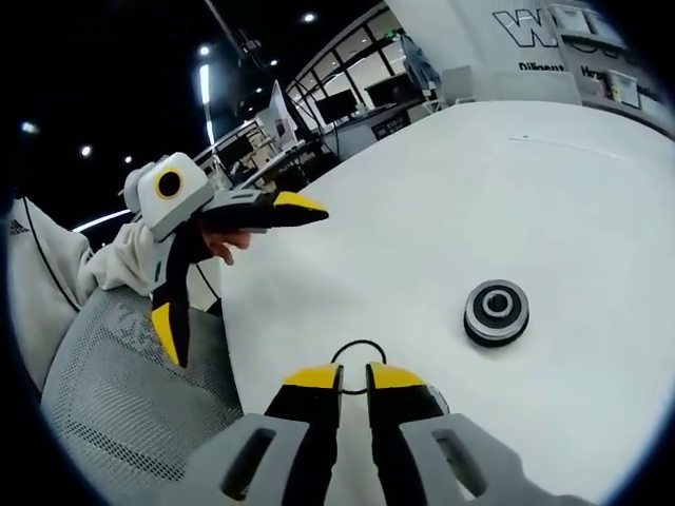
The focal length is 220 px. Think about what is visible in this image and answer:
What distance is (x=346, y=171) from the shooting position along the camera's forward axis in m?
0.54

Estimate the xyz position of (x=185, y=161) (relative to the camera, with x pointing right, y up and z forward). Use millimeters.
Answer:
(-150, 89, 150)

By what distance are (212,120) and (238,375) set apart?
524.3 cm

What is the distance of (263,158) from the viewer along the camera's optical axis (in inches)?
163.69

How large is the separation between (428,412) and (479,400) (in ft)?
0.19

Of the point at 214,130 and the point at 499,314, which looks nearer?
the point at 499,314

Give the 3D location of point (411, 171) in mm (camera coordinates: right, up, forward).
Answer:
(109, 152, 356)

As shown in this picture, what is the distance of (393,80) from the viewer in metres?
2.40

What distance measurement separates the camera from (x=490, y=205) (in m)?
0.20

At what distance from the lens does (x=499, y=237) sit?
0.541 feet

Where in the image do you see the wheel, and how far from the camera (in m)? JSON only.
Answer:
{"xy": [496, 312], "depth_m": 0.106}

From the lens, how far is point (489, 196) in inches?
8.33

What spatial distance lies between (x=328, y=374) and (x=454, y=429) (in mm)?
54

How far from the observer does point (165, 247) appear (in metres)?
0.15

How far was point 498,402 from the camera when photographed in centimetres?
8.2

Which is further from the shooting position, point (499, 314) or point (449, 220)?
point (449, 220)

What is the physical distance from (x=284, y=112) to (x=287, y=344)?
766 millimetres

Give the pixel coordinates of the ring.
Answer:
(359, 342)

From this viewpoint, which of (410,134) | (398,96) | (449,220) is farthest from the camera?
(398,96)
